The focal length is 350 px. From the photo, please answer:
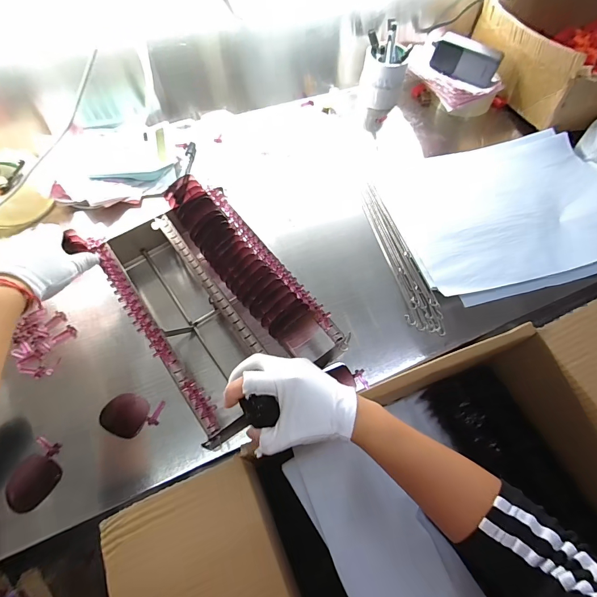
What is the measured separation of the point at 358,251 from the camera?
1.834ft

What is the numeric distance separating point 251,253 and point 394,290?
0.23 m

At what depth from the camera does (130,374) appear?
1.956 feet

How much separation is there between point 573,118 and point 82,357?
96.2cm

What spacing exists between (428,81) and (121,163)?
2.010 ft

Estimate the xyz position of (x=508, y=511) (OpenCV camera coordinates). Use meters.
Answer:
(0.180, 0.183, 0.303)

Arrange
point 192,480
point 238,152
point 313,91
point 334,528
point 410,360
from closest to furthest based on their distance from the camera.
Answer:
point 192,480 → point 334,528 → point 410,360 → point 238,152 → point 313,91

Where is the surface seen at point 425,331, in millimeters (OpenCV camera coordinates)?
(179, 47, 499)

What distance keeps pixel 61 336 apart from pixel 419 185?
74.0cm

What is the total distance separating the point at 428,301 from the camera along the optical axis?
51.7 centimetres

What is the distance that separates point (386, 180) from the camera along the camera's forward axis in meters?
0.80

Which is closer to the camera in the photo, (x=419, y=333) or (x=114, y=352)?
(x=419, y=333)

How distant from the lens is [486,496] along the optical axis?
31.1 cm

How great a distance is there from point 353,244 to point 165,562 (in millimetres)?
463

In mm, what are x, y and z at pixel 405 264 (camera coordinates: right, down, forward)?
(166, -53, 548)

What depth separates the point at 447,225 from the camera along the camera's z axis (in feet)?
2.25

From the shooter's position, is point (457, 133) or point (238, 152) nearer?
point (238, 152)

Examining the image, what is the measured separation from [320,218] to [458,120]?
44.6 centimetres

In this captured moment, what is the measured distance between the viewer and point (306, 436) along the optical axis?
33.4 centimetres

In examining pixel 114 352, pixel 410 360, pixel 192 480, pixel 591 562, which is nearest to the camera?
pixel 591 562

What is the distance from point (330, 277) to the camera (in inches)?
20.68

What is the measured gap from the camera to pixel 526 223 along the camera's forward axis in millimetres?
566

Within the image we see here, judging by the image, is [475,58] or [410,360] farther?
[475,58]
